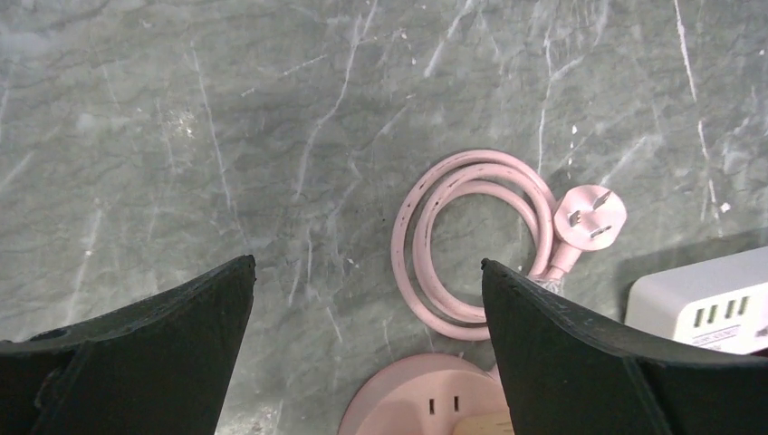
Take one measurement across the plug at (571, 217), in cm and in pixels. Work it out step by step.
Real size ≈ 3.2 cm
Edges: (560, 199), (593, 250)
Apparent size = √((593 − 560)² + (250 − 199)²) = 61 px
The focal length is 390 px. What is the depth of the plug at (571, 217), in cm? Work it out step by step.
Distance = focal length × real size ÷ apparent size = 390 × 3.2 ÷ 61 = 20.5 cm
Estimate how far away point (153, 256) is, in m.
0.193
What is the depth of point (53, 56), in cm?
18.9
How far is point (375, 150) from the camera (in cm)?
22.0
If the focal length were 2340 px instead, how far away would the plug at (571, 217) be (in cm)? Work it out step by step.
Distance = focal length × real size ÷ apparent size = 2340 × 3.2 ÷ 61 = 122.8 cm
